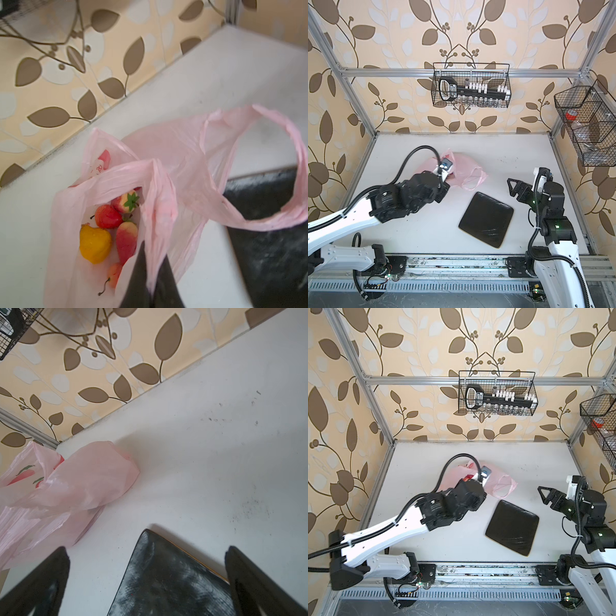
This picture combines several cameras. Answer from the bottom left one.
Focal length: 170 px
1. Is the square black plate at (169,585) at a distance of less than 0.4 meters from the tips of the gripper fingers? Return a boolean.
True
